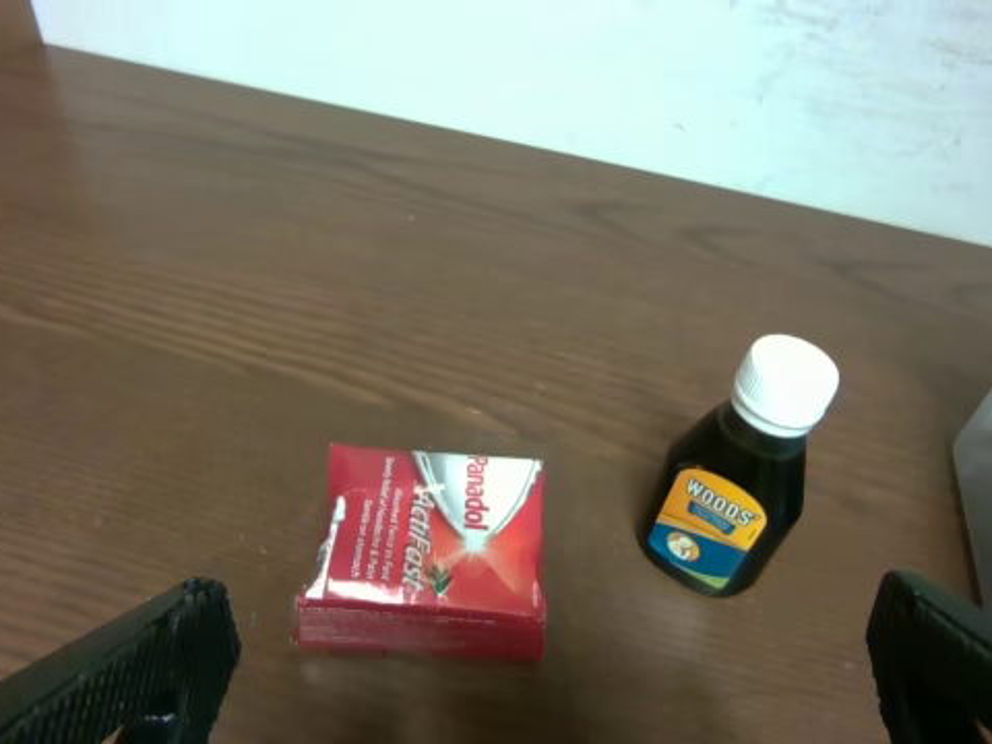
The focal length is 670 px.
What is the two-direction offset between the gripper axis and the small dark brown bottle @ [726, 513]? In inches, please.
It's 2.8 inches right and 3.2 inches down.
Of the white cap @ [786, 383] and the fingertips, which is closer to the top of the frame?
The white cap @ [786, 383] is closer to the top edge than the fingertips.
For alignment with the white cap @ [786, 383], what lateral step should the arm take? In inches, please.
3.2 inches right, more or less.
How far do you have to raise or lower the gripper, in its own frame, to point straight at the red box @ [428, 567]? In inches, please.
Go 3.6 inches down.
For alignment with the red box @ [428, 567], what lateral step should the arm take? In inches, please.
1.4 inches left, more or less.
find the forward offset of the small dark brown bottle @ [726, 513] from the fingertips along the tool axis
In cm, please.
Roughly 12.8 centimetres ahead of the tips.
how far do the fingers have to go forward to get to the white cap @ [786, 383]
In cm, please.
About 12.0 centimetres, forward only.
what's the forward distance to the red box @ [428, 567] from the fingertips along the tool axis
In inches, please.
4.3 inches.
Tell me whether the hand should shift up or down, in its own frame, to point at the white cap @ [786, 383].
You'd move down.
